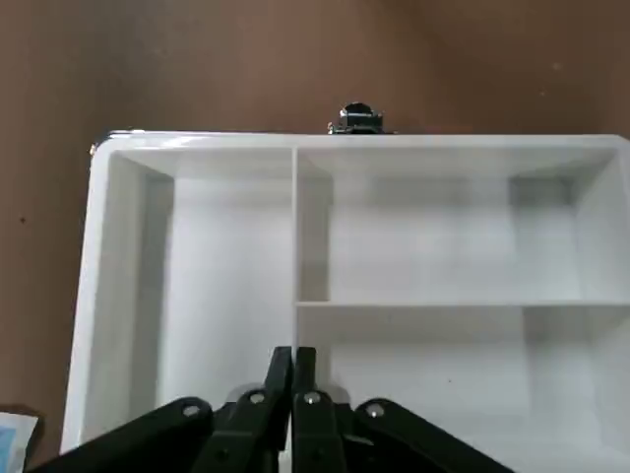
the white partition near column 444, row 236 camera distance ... 19 cm
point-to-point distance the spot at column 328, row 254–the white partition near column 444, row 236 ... 6 cm
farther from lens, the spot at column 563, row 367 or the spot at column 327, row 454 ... the spot at column 563, row 367
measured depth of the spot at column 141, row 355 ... 19 cm
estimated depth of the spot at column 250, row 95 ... 29 cm
